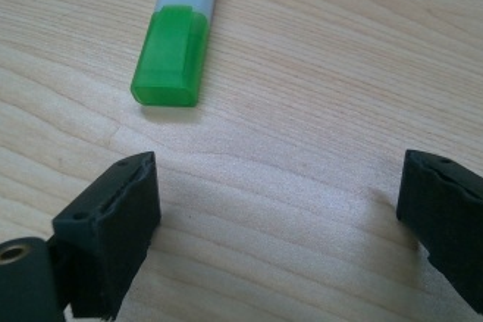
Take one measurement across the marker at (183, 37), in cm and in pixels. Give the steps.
Physical size ≈ 2.3 cm
Edges: (148, 31), (206, 41)
Size in the image = √((206 − 148)² + (41 − 31)²) = 59 px
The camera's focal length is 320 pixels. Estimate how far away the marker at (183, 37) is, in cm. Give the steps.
Depth = focal length × physical size / size in the image = 320 × 2.3 / 59 = 12.5 cm
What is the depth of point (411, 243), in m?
0.102
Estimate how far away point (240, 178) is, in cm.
11.3
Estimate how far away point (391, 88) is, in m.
0.132
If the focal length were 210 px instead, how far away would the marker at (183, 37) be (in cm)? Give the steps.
Depth = focal length × physical size / size in the image = 210 × 2.3 / 59 = 8.2 cm
